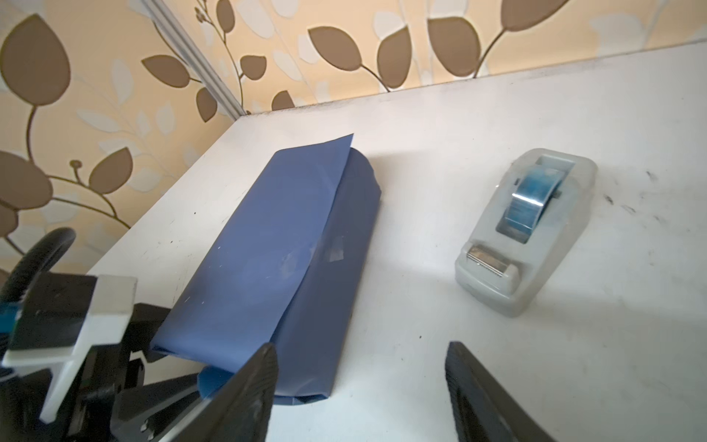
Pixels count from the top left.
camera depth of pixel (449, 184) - 27 centimeters.
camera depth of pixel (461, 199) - 25 centimeters.
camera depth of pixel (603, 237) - 19 centimeters.
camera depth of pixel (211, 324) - 18 centimeters.
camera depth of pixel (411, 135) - 35 centimeters.
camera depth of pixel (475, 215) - 24 centimeters.
